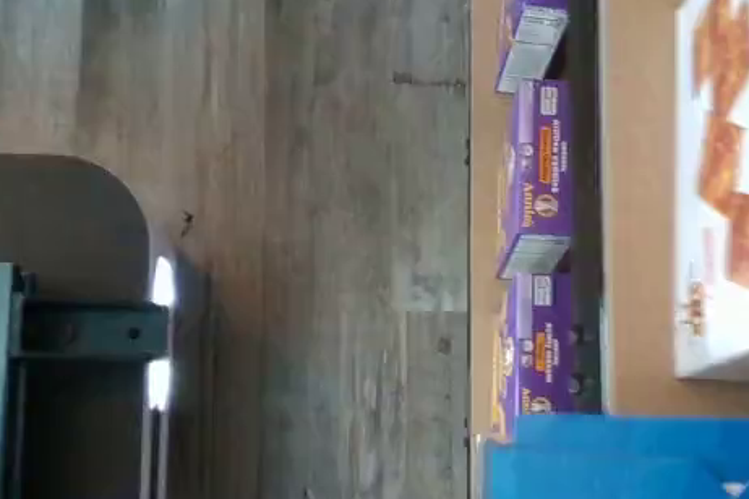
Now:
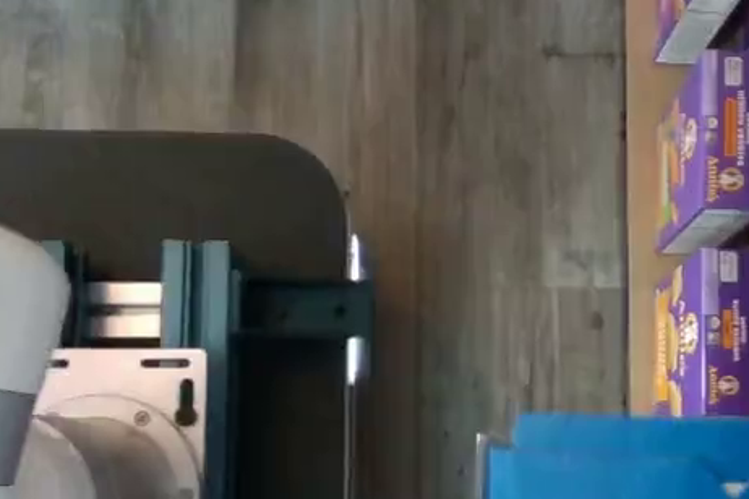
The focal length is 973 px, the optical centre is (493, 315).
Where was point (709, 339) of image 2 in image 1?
[522, 361]
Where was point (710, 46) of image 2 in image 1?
[544, 76]
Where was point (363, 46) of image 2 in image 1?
[212, 69]
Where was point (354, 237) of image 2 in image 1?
[161, 259]
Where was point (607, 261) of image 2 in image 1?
[455, 286]
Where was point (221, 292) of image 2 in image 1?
[1, 315]
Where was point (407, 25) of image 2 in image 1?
[257, 49]
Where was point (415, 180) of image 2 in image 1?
[263, 203]
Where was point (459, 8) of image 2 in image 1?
[310, 34]
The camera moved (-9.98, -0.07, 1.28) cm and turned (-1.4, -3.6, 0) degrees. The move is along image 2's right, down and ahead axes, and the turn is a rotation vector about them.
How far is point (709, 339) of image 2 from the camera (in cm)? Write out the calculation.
In image 1: (522, 361)
Lens distortion: small
With the camera's turn undone = (522, 361) rotated by (1.4, 3.6, 0) degrees = (583, 337)
Disparity in x = 583 − 709 = -126 px
Pixels from centre = 583 − 493 = 90 px
Depth = (focal length × move right − pixels from centre × move ahead) ÷ disparity = (973 × (-9.98) − 90 × 1.28) ÷ (-126) = (-9710.54 − 115.2) ÷ (-126) = -9825.74 ÷ (-126) = 78.0 cm
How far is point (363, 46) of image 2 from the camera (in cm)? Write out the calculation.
In image 1: (212, 69)
Lens distortion: small
With the camera's turn undone = (212, 69) rotated by (1.4, 3.6, 0) degrees = (276, 48)
Disparity in x = 276 − 363 = -87 px
Pixels from centre = 276 − 493 = -217 px
Depth = (focal length × move right − pixels from centre × move ahead) ÷ disparity = (973 × (-9.98) − (-217) × 1.28) ÷ (-87) = (-9710.54 − (-277.76)) ÷ (-87) = -9432.78 ÷ (-87) = 108.4 cm
